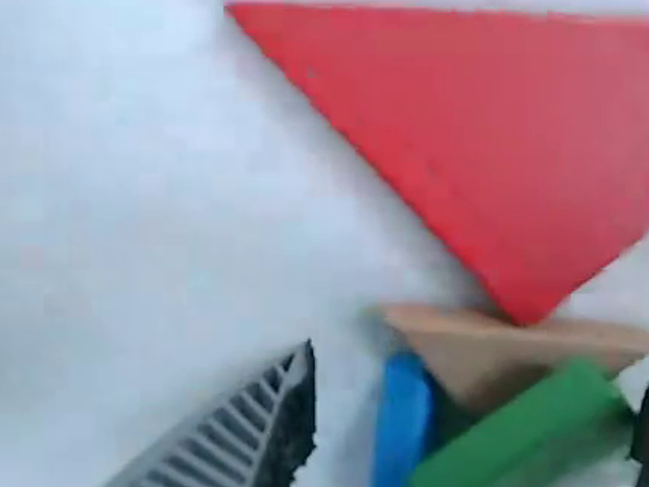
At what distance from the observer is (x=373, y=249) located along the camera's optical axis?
0.402 feet

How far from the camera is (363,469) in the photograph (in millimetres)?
137

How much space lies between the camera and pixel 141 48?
0.11 meters

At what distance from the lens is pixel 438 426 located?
129 millimetres

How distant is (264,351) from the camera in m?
0.13

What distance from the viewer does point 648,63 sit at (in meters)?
0.11

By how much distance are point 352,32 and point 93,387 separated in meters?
0.08

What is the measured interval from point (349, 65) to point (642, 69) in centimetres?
4.8

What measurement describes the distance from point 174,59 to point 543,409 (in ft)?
0.27

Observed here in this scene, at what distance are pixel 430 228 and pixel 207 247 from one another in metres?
0.04

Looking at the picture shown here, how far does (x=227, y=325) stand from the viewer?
127 mm

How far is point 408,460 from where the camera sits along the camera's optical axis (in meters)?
0.12

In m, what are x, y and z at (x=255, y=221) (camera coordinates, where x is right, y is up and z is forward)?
(-0.012, 0.004, 0.121)

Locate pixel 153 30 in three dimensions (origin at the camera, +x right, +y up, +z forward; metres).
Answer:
(-0.027, 0.034, 0.111)
